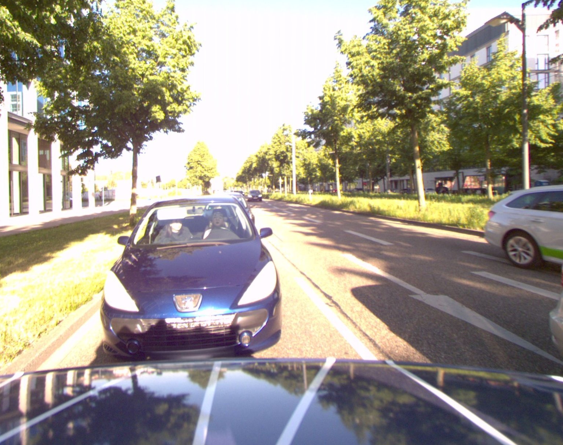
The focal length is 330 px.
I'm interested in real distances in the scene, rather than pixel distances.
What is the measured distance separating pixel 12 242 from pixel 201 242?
28.4 ft

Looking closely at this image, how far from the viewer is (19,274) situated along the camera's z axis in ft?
20.0

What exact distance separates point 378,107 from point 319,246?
911 cm

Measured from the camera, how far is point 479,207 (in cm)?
797

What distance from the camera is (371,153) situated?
144 feet

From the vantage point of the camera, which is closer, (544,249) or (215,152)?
(544,249)

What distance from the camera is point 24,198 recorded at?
85.7ft

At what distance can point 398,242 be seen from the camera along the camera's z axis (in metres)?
10.6

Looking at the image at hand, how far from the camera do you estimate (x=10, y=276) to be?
5939 millimetres

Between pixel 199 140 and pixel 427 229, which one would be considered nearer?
pixel 427 229

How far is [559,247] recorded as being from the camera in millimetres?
6021

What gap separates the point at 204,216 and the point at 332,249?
5763mm

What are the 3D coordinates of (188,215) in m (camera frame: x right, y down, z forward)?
(-1.24, -0.09, 4.20)

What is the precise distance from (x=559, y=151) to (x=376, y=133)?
56.6 ft

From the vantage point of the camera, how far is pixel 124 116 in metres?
10.8

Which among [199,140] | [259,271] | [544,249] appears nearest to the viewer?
[259,271]

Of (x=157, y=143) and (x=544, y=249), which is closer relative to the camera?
(x=544, y=249)

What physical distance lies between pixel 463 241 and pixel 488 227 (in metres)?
0.81

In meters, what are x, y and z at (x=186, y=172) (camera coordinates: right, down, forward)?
(-15.29, -7.94, 50.48)

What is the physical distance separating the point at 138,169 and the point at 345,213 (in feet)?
40.3

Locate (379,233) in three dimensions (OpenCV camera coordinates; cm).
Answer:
(316, 34, 1225)

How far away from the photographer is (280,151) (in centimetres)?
4199

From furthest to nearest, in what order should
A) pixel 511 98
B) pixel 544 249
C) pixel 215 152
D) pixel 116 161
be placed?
pixel 215 152, pixel 511 98, pixel 116 161, pixel 544 249
